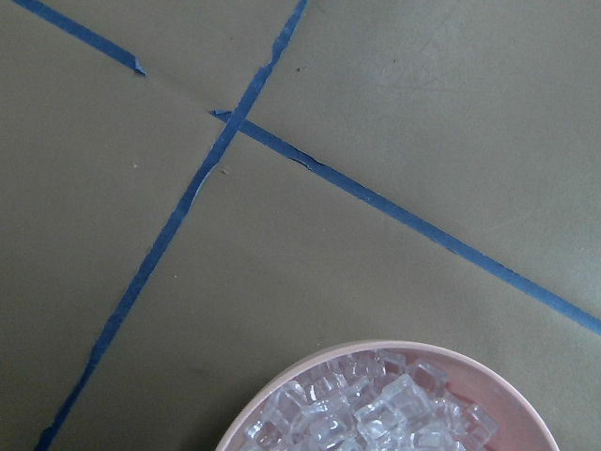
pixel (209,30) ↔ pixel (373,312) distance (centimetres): 24.4
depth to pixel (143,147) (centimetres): 31.8
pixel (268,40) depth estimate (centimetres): 32.8
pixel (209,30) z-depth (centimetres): 32.5
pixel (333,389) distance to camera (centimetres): 26.5
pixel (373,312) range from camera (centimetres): 32.6
